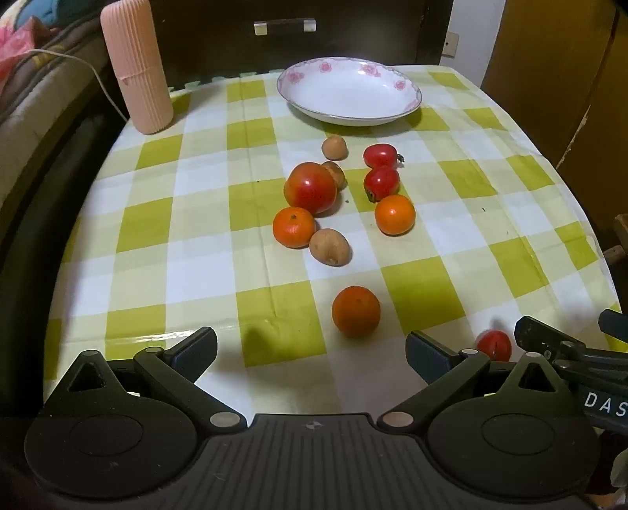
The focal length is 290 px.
Would you say the surface at <187, 405> is behind the surface at <559, 243>, depth-wise, from the camera's view?
[a] No [b] Yes
-> a
how far away is the surface at <486, 239> from the surface at <448, 492>
[a] 25.5 cm [b] 9.4 cm [c] 15.5 cm [d] 42.0 cm
-> a
The surface at <486, 239> — depth?
[a] 80.6 cm [b] 24.0 cm [c] 44.0 cm [d] 13.1 cm
-> b
what is distance of the surface at <374, 412> to the camera
[a] 16.8 cm [b] 28.9 cm [c] 9.8 cm
-> a
Tell which is farther away: the surface at <527, 164> or the surface at <177, 308>.
[a] the surface at <527, 164> [b] the surface at <177, 308>
-> a
Let me know the depth of the surface at <448, 492>.
[a] 3.5 cm [b] 2.2 cm
-> a
